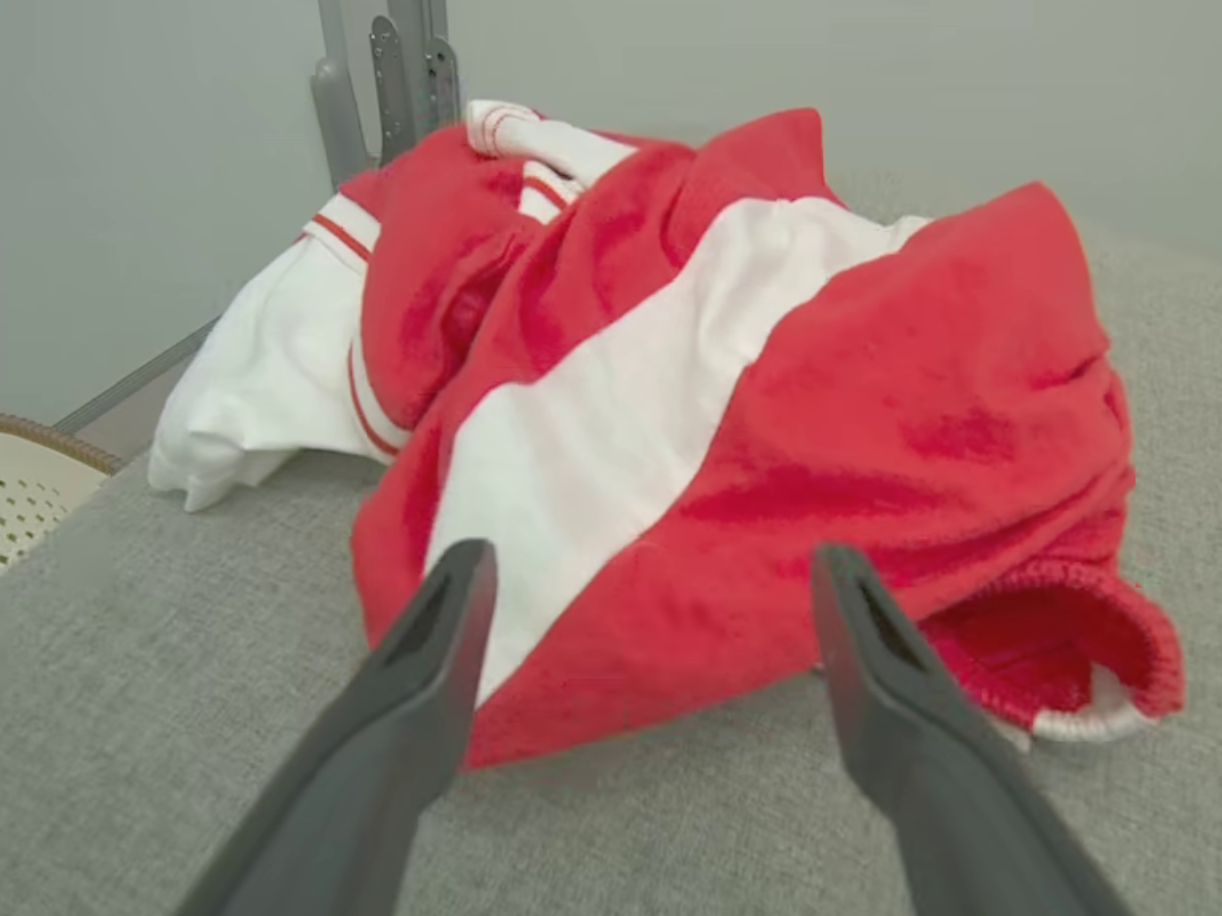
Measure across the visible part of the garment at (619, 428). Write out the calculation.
Real span ≈ 24.3 cm
Opposite edges: (151, 444), (1128, 412)
Apparent span = sqrt((1128 - 151)^2 + (444 - 412)^2) = 978 px
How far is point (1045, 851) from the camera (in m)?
0.064
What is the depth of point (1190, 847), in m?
0.164
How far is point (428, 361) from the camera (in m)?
0.174
